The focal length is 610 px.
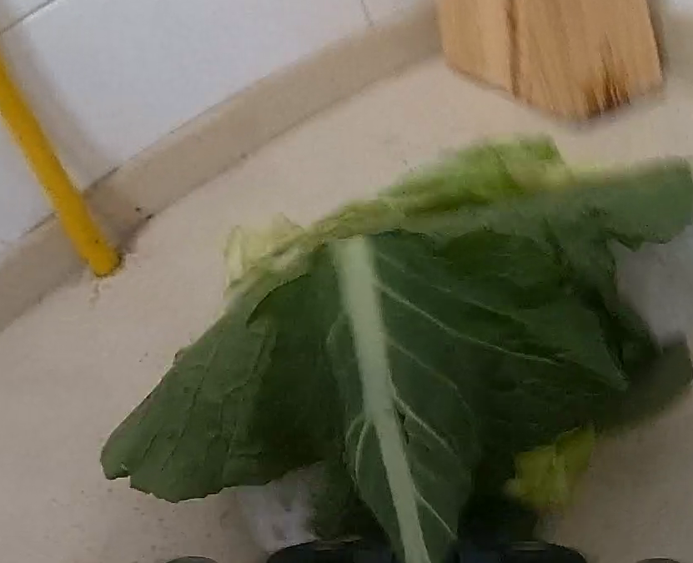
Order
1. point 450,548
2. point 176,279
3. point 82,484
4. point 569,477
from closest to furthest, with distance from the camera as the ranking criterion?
1. point 450,548
2. point 569,477
3. point 82,484
4. point 176,279

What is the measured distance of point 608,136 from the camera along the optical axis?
0.336 meters

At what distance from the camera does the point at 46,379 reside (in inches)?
13.28

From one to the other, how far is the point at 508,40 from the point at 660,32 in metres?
0.116

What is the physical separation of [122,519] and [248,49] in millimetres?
343

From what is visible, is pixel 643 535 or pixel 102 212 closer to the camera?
pixel 643 535

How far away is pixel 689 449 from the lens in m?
0.173

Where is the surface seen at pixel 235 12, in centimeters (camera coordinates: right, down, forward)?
(-8.5, -19.8, 42.4)

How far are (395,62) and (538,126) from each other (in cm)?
17.9

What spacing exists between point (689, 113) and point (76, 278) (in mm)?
422

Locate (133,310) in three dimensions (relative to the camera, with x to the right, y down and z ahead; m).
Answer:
(-0.128, 0.014, 0.361)

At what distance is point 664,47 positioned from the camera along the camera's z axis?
37.8cm

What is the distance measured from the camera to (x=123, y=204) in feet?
1.451

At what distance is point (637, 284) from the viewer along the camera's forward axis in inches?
6.27

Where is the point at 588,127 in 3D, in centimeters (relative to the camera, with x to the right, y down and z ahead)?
(14.2, -9.7, 35.1)

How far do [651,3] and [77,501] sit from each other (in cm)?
46.3

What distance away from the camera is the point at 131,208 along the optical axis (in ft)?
1.468

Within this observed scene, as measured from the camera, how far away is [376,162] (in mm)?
403

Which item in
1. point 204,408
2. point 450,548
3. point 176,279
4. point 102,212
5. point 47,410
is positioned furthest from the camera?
point 102,212

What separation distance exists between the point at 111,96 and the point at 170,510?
0.986ft

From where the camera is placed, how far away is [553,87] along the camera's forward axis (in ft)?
1.155

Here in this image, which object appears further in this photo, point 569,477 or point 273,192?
point 273,192

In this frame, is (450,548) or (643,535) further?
(643,535)
